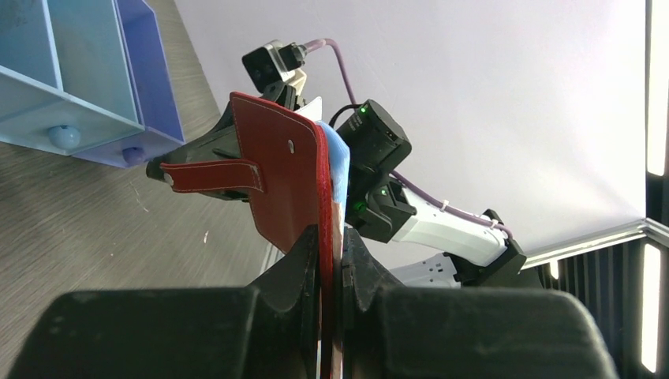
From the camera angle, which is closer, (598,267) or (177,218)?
(177,218)

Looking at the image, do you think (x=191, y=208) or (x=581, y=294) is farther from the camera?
(x=581, y=294)

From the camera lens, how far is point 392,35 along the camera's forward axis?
69.9 centimetres

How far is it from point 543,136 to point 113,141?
0.86 m

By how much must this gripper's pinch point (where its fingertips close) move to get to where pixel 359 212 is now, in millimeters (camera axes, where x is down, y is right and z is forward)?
(5, 30, 222)

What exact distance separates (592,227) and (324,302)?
3.465 feet

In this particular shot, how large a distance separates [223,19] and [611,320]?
3.88m

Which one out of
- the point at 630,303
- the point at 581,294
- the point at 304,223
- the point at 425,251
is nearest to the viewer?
the point at 304,223

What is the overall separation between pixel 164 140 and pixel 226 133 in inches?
3.91

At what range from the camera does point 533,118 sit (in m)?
0.78

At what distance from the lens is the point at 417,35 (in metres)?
0.70

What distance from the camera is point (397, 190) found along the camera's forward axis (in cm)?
41.9

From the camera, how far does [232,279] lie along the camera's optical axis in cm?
54.1

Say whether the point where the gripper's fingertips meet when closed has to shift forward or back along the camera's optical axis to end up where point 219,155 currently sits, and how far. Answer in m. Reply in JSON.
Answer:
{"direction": "forward", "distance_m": 0.107}

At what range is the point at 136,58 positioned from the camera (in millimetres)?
375

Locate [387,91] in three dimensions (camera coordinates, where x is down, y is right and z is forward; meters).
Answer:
(-0.214, 0.115, 0.738)

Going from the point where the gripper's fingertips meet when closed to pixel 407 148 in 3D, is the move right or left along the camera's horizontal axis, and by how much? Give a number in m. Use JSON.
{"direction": "right", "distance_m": 0.079}

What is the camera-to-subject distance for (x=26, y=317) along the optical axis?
0.23 meters

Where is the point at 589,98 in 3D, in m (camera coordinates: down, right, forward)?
(-0.210, 0.585, 0.773)

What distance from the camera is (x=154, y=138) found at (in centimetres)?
31.4

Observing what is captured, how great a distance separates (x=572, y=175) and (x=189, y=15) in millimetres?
944

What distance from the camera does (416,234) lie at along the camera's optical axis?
0.43 meters

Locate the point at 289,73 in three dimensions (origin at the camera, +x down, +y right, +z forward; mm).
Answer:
(-115, -44, 334)

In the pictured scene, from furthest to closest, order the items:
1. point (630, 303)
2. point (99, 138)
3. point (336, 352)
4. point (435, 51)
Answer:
point (630, 303), point (435, 51), point (99, 138), point (336, 352)

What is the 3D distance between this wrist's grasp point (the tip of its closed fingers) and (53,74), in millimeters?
208

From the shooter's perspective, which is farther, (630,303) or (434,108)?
(630,303)

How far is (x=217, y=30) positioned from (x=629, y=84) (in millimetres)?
913
